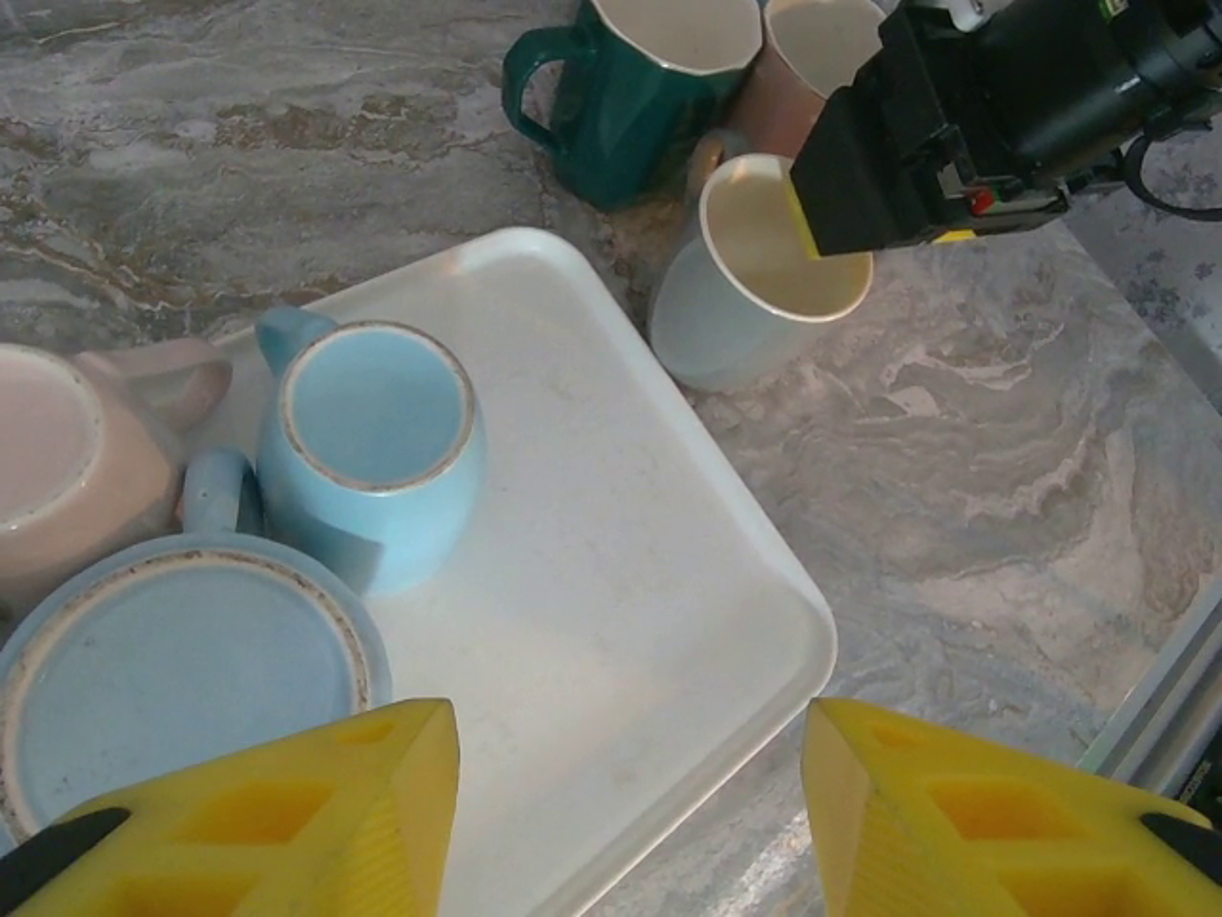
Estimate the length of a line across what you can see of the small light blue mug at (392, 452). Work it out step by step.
Physical size: about 7.0 cm
Edge pixels: (258, 451), (486, 454)
Apparent size = sqrt((486 - 258)^2 + (454 - 451)^2) = 228 px
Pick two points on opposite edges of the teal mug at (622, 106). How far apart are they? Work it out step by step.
Physical size: about 10.2 cm
Edge pixels: (503, 106), (728, 106)
Apparent size = 728 - 503 = 225 px
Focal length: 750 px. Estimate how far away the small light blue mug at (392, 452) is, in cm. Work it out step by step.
Distance = focal length * physical size / apparent size = 750 * 7.0 / 228 = 23.0 cm
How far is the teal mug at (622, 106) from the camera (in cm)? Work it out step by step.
Distance = focal length * physical size / apparent size = 750 * 10.2 / 225 = 34.0 cm
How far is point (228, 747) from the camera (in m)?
0.20
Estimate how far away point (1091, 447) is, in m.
0.47
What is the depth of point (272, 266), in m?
0.34
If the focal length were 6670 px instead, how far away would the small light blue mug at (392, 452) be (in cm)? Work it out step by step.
Distance = focal length * physical size / apparent size = 6670 * 7.0 / 228 = 204.8 cm
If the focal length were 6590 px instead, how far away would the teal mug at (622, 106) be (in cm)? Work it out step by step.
Distance = focal length * physical size / apparent size = 6590 * 10.2 / 225 = 298.7 cm
